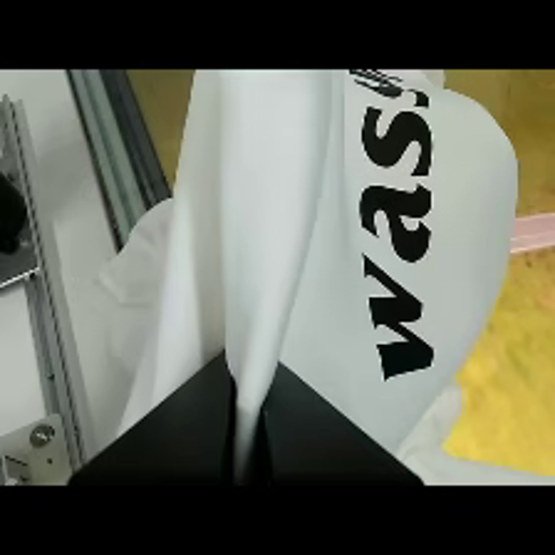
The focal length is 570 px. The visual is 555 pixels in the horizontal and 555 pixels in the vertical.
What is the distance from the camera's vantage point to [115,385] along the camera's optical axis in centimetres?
52.2

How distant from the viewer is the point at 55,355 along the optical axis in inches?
21.74

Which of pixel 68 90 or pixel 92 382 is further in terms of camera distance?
pixel 68 90

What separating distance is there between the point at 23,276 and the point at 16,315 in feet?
0.14

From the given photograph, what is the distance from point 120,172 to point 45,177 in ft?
0.32

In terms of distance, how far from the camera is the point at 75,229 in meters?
0.62

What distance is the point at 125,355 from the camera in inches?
20.91

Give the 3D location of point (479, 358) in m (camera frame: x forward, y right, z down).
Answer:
(0.447, 0.188, 0.039)

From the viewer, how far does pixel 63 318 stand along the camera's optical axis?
1.874 ft

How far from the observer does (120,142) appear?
0.67 m

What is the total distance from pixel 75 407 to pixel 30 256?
0.18 m

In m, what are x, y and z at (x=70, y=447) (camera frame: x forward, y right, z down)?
(0.511, -0.153, 0.125)

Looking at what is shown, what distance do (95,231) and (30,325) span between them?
12.2 centimetres

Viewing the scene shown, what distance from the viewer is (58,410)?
524 millimetres

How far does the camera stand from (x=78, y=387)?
1.740ft

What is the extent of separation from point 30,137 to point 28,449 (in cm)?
40.3

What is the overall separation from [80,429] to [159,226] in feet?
0.71

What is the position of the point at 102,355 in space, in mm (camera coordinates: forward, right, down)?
(540, -131, 45)

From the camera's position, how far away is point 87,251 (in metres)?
0.60
